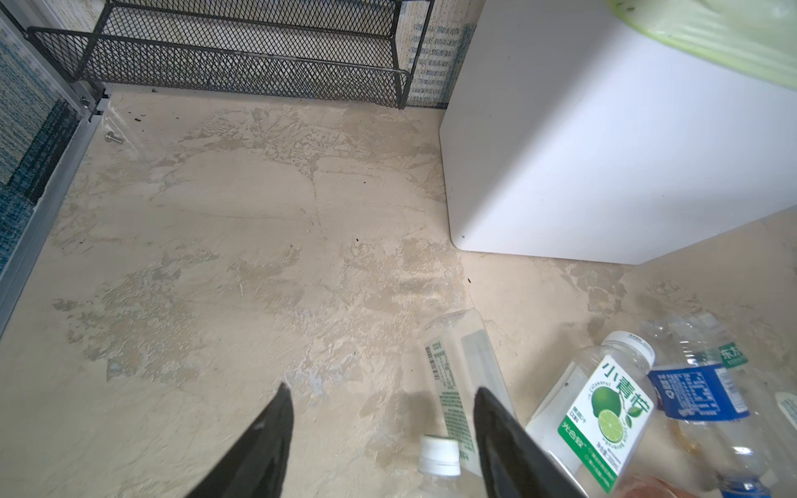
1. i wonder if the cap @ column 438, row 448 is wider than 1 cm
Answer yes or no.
Yes.
